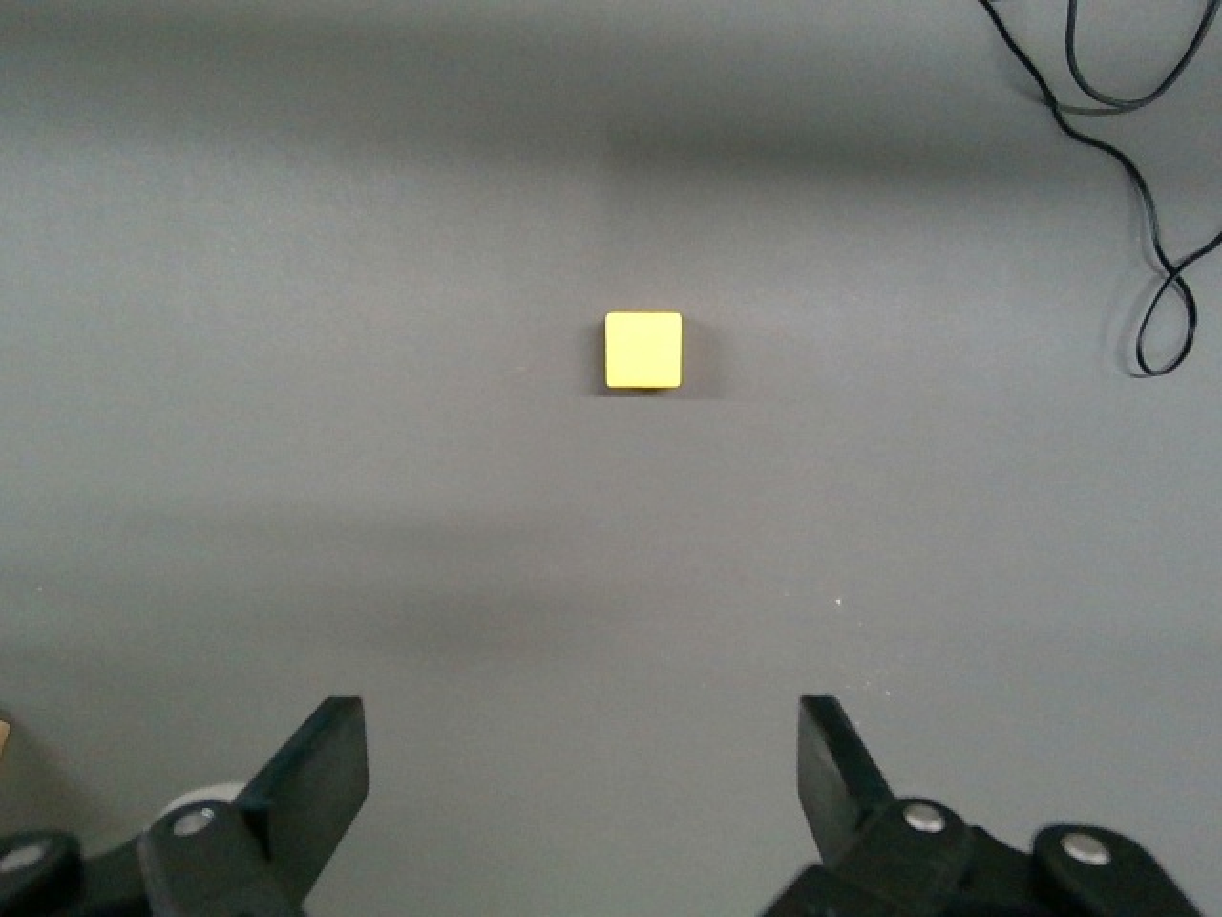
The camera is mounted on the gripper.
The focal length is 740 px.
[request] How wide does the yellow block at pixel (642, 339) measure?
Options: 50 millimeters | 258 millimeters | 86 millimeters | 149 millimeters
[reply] 50 millimeters
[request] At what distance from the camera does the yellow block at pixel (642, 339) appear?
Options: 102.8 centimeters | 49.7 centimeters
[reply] 49.7 centimeters
